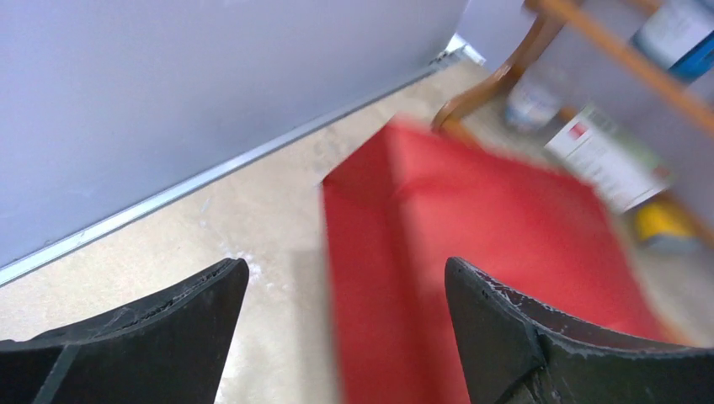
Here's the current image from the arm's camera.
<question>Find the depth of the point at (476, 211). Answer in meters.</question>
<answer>Estimated at 0.210m.</answer>
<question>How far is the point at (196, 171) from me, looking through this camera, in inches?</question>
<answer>Estimated at 13.9in.</answer>
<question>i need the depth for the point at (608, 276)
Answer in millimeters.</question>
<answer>About 244mm.</answer>
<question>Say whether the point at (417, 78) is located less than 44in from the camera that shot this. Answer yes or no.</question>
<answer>Yes</answer>
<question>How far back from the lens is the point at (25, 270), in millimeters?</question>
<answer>The camera is 259mm from the point at (25, 270).</answer>
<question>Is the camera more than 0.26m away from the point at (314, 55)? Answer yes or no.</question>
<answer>Yes</answer>
